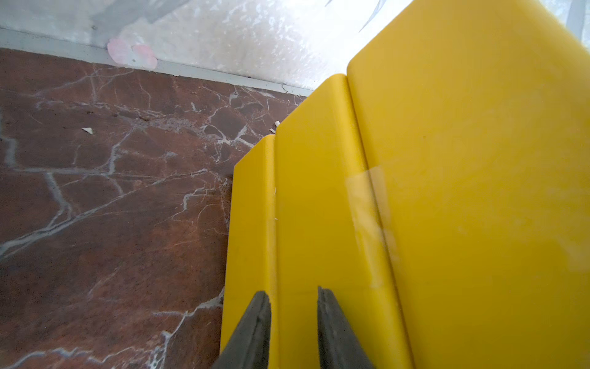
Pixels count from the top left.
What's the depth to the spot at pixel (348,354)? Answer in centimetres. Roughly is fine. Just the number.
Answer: 6
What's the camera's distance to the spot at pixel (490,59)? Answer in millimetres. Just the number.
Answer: 82
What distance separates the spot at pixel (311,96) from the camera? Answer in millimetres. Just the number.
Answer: 150
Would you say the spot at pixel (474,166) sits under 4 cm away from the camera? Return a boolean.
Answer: False
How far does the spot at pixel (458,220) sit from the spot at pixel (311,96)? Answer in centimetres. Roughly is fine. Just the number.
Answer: 11
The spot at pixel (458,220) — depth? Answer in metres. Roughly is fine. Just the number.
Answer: 0.08
